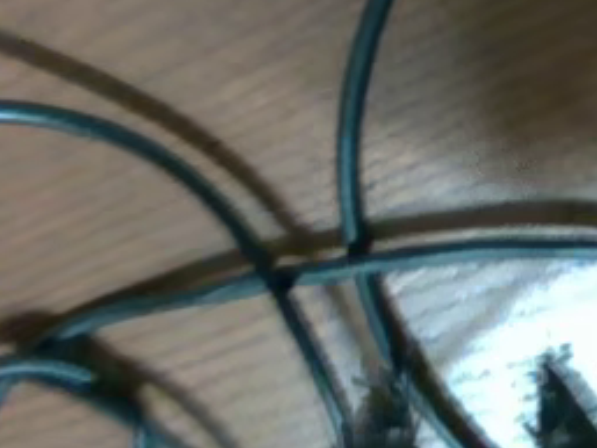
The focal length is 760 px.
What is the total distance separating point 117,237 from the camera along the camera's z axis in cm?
18.0

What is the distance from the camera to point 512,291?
145mm

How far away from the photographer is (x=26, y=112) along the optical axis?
0.179 m

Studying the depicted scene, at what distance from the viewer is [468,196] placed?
14.4 cm

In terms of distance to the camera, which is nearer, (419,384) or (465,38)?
(465,38)

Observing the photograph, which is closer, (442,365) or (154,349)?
(442,365)

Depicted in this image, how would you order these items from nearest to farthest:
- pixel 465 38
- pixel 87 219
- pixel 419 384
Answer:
pixel 465 38 → pixel 419 384 → pixel 87 219

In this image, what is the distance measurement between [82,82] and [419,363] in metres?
0.094

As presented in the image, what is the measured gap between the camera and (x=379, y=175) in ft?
0.493

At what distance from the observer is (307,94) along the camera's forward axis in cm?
15.3

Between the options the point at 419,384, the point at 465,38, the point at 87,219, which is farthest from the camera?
the point at 87,219

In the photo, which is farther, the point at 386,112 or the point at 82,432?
the point at 82,432

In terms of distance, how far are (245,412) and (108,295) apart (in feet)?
0.135

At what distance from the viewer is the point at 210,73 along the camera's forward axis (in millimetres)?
161

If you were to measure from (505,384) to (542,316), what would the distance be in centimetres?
1.7

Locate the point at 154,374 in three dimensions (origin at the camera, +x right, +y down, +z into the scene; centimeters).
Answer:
(-3.2, 3.4, 18.5)

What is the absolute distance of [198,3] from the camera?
0.518 ft

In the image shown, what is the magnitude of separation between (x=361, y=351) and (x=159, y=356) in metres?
0.049

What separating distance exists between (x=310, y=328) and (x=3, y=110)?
0.275ft

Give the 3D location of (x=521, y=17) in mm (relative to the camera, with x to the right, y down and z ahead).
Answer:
(40, -38, 131)

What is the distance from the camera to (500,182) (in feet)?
0.460

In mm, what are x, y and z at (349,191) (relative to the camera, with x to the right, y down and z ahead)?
(11, -7, 153)

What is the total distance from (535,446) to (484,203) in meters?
0.052
